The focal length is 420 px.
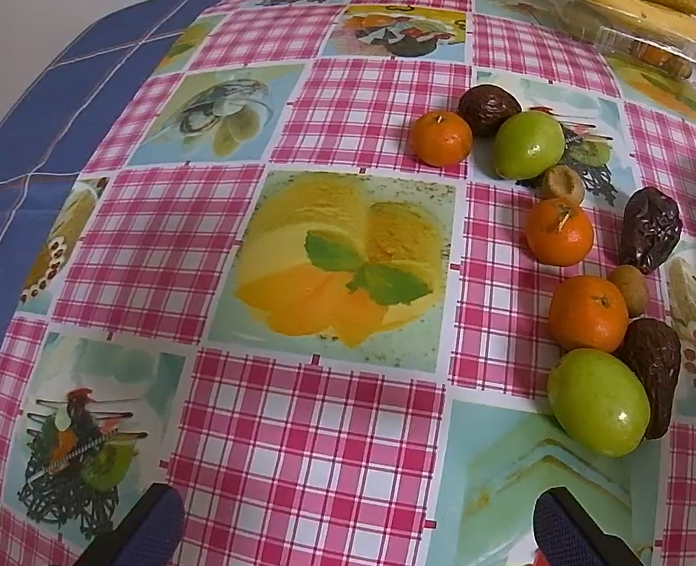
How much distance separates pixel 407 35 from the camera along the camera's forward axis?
32.5 cm

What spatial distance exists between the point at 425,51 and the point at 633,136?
0.176m

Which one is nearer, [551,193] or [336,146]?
[551,193]

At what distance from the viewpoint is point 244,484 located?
0.171 meters

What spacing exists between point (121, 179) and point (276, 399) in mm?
215

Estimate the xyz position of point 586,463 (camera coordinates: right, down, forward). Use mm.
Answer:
(111, 78, 158)

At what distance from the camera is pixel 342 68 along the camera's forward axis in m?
0.310

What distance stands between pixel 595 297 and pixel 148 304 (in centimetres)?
23.2

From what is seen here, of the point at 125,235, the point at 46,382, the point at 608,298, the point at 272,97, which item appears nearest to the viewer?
the point at 608,298

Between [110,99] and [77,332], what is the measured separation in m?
0.265

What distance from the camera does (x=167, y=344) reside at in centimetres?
21.0

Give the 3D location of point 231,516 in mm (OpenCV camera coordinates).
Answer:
(-54, 103, 163)

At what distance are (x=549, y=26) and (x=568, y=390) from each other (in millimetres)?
388

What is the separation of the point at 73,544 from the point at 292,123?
0.297 metres

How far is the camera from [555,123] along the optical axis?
22.0 cm

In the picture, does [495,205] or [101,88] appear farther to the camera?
[101,88]

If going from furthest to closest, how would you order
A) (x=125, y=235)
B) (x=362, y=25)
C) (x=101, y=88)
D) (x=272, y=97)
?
(x=101, y=88) > (x=362, y=25) > (x=272, y=97) > (x=125, y=235)

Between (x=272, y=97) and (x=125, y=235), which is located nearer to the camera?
(x=125, y=235)

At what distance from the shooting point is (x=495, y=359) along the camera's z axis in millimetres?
188

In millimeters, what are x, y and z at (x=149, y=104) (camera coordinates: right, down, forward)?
(-175, -168, 328)

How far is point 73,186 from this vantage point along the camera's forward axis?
0.956 ft

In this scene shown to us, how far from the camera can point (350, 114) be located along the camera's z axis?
0.280 metres

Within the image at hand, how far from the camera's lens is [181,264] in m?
0.233
